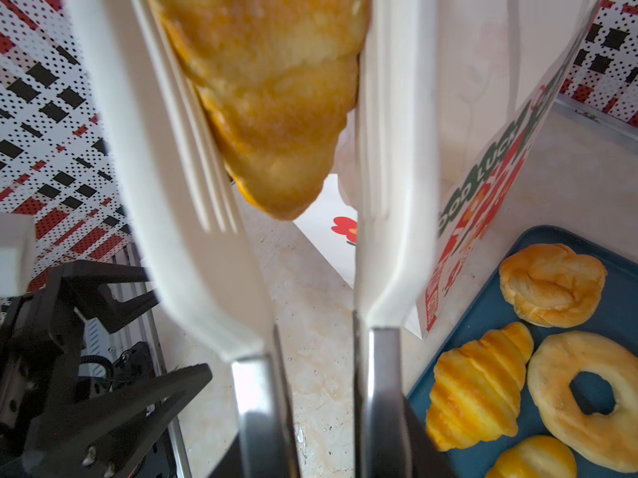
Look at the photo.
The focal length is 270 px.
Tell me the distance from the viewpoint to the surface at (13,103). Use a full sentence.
Measured from the camera, the surface at (13,103) is 14.3 inches away.
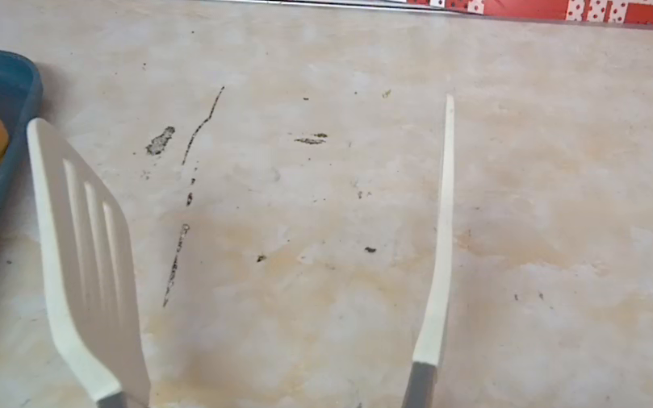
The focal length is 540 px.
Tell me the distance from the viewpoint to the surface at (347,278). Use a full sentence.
Measured from the camera, the surface at (347,278) is 9.1 inches away.
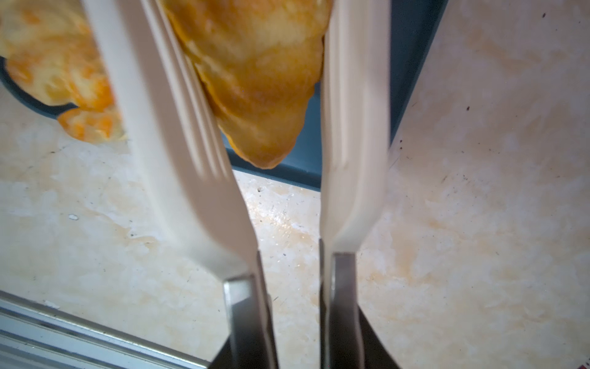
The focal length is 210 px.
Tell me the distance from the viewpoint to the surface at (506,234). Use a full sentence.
Measured from the camera, the surface at (506,234) is 7.7 inches away.
